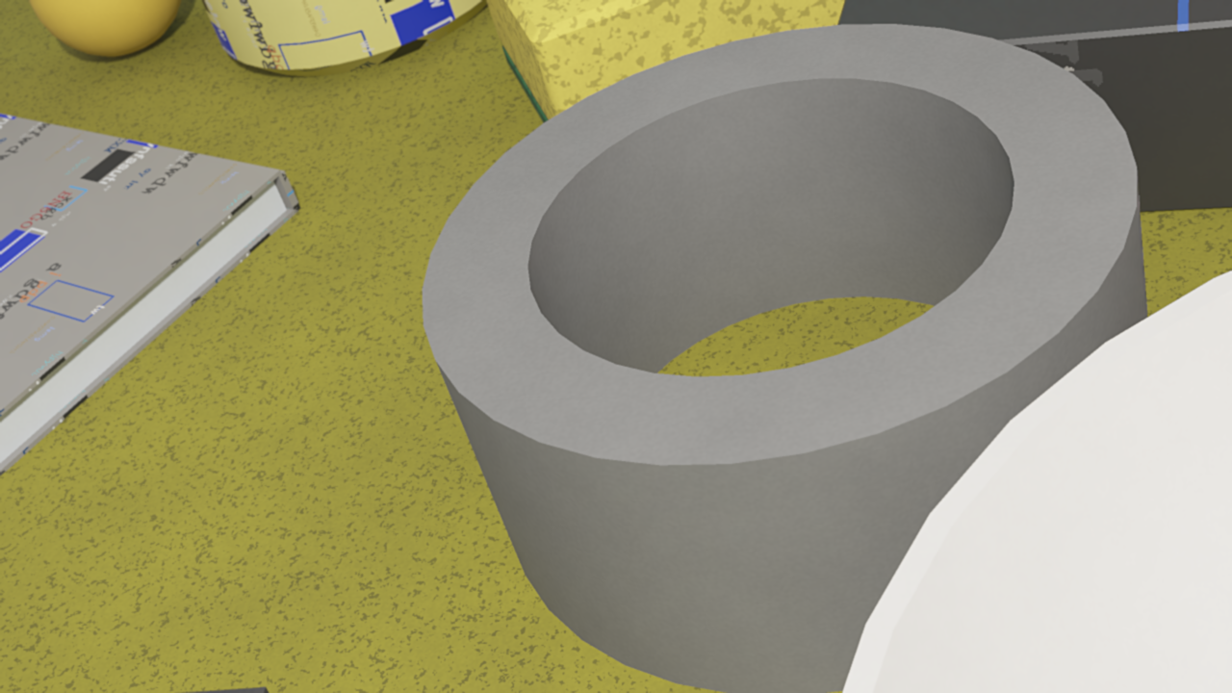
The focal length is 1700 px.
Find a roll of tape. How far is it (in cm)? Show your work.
Location: (735, 227)
Edge pixels: (534, 588), (985, 37)
Size in the image = √((985 − 534)² + (588 − 37)²) = 712 px
True size ≈ 11.8 cm
Depth = focal length × true size ÷ size in the image = 1700 × 11.8 ÷ 712 = 28.2 cm
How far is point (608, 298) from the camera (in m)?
0.299
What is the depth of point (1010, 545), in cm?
19.1
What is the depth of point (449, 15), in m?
0.436
